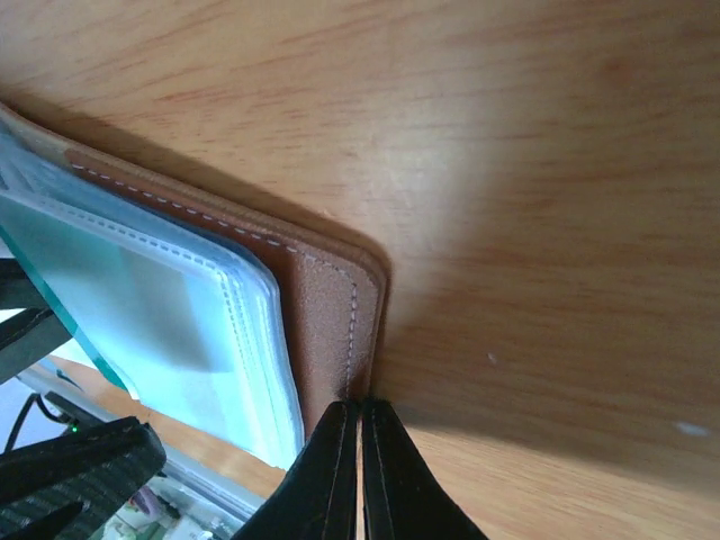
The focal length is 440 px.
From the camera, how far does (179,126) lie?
0.064m

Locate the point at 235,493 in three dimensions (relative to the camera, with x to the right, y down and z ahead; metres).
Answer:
(-0.091, 0.171, 0.332)

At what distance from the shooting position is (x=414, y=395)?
84 mm

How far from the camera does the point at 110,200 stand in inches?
2.96

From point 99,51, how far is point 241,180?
2.6cm

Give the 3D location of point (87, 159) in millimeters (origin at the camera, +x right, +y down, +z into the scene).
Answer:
(-47, -19, 76)

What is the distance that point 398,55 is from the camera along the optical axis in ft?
0.132

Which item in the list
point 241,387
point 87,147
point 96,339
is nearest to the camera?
point 87,147

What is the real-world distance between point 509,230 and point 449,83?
0.055 feet

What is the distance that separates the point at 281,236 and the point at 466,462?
63 millimetres

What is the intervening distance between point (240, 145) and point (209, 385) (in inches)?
2.65

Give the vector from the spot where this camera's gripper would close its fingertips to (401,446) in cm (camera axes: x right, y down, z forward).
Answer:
(0.6, -0.5, -2.4)

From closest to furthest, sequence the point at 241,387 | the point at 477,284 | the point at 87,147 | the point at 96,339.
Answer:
the point at 477,284 → the point at 87,147 → the point at 241,387 → the point at 96,339

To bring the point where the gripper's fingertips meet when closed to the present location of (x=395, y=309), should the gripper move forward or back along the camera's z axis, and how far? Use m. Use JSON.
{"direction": "back", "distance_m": 0.028}

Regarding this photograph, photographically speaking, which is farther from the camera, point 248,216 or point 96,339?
point 96,339

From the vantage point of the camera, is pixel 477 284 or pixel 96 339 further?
pixel 96 339

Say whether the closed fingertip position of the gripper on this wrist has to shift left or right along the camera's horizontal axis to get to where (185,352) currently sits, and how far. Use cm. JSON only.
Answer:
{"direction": "left", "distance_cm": 3.9}

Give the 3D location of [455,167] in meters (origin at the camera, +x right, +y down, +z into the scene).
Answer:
(0.010, -0.010, 0.045)

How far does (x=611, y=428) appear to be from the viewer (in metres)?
0.061

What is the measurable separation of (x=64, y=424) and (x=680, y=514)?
62.2 centimetres

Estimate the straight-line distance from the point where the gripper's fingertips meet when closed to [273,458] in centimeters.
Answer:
4.4

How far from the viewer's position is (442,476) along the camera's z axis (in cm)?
10.4

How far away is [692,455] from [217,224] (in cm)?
7.3

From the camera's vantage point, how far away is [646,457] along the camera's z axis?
6.2 cm

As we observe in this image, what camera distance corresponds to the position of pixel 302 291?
0.071 meters

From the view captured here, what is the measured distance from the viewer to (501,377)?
6.6 centimetres

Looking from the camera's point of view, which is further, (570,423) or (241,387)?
(241,387)
